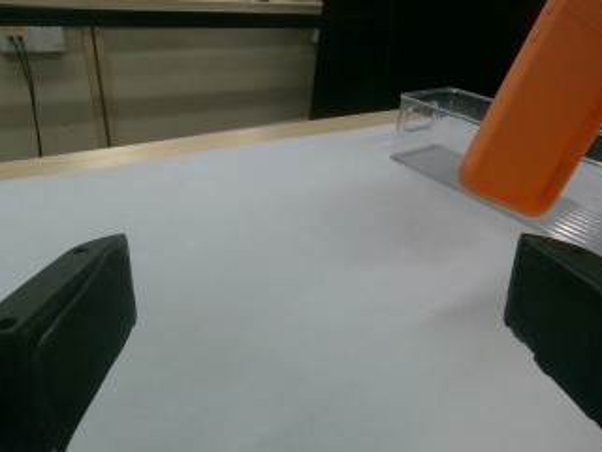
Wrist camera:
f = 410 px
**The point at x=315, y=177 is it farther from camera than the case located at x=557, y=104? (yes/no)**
Yes.

